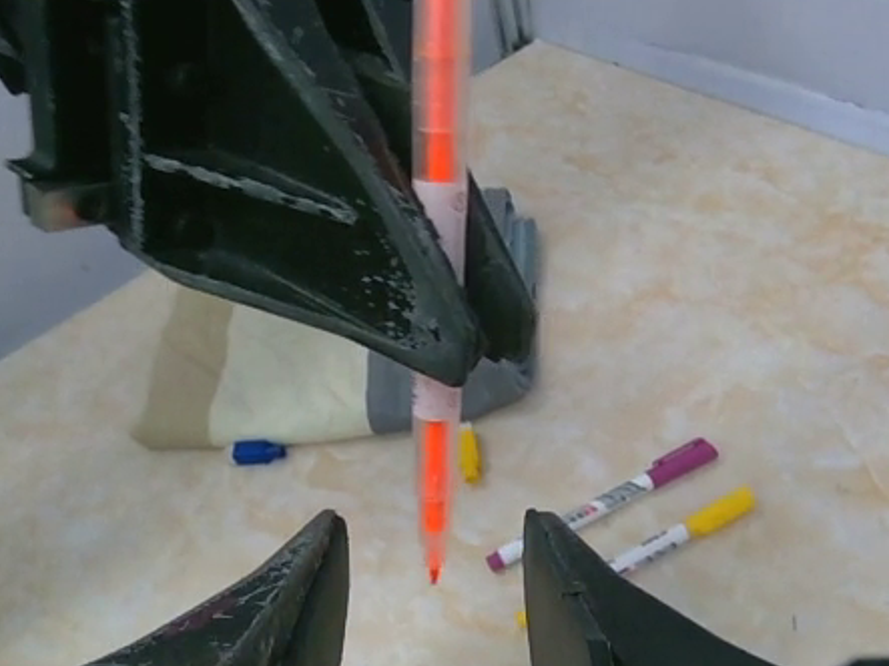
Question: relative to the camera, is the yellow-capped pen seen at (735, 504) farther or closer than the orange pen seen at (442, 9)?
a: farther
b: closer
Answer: a

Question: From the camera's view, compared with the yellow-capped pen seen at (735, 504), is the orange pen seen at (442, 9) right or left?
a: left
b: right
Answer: a

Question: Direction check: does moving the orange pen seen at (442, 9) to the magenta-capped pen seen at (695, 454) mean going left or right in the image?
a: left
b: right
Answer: b

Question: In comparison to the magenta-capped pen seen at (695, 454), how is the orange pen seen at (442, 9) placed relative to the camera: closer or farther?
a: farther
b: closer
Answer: b

